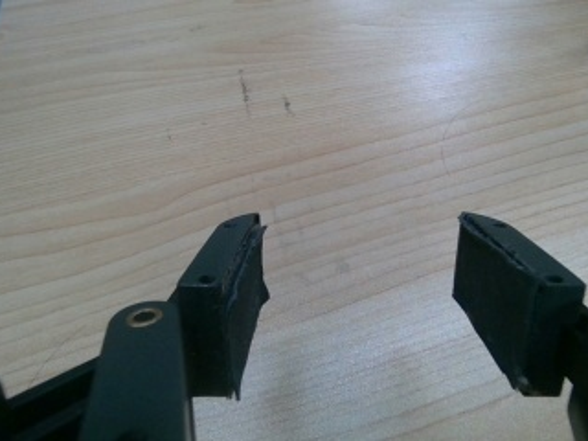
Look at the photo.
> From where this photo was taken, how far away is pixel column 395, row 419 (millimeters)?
The camera is 126 mm from pixel column 395, row 419.
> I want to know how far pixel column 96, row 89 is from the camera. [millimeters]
Approximately 237 mm.
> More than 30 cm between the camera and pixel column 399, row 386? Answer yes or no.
no
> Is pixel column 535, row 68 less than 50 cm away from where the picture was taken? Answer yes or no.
yes
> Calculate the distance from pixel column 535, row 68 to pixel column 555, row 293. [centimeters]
That's roughly 20.4 cm.
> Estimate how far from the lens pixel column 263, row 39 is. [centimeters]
Estimated at 25.4 cm.
